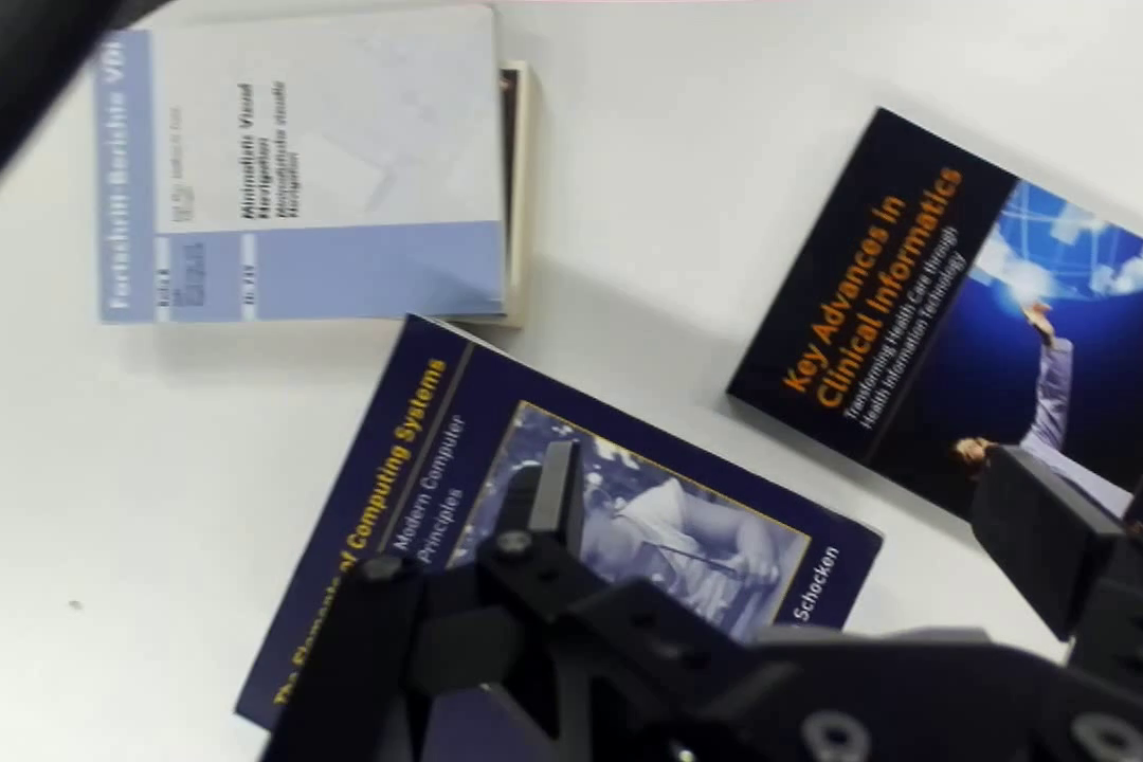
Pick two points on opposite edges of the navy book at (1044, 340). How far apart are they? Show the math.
Actual size ≈ 15.1 cm
Edges: (955, 512), (1107, 220)
Size in the image = sqrt((1107 - 955)^2 + (512 - 220)^2) = 329 px
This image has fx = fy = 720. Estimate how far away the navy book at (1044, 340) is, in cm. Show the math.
Depth = focal length * actual size / size in the image = 720 * 15.1 / 329 = 33.0 cm
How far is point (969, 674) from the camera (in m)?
0.08
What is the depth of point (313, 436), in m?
0.39
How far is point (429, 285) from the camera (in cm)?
34.7
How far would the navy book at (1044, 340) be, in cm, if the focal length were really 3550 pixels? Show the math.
Depth = focal length * actual size / size in the image = 3550 * 15.1 / 329 = 162.9 cm
